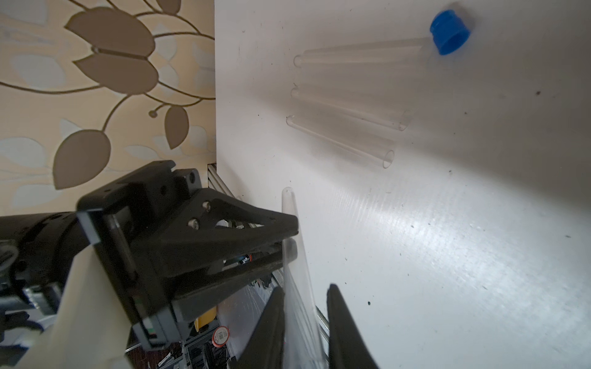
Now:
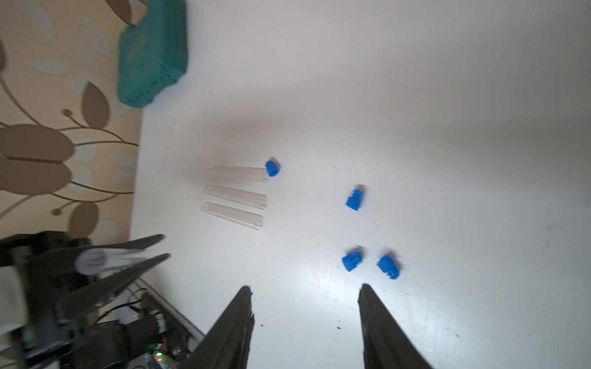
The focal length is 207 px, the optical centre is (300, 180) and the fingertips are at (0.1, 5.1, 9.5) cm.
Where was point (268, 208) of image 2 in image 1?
[415, 125]
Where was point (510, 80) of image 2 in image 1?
out of view
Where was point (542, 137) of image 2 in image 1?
out of view
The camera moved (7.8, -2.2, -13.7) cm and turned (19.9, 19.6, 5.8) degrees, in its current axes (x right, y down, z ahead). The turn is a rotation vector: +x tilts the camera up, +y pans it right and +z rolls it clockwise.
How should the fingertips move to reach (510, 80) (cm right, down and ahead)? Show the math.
In image 1: out of view, so can't triangulate
Depth by eye: about 17.8 cm
Right of the camera: about 18.1 cm
Down from the camera: about -8.1 cm
Offset = (right, down, depth) - fingertips = (18.1, -8.1, 17.8) - (0.1, 5.1, 9.5) = (18.0, -13.2, 8.3) cm
Between the fingers? no
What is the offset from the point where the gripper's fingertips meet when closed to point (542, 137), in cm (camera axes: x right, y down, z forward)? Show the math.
In image 1: out of view, so can't triangulate
Depth by eye: about 16.6 cm
Right of the camera: about 19.5 cm
Down from the camera: about -3.2 cm
Offset = (right, down, depth) - fingertips = (19.5, -3.2, 16.6) - (0.1, 5.1, 9.5) = (19.4, -8.3, 7.1) cm
Between the fingers? no
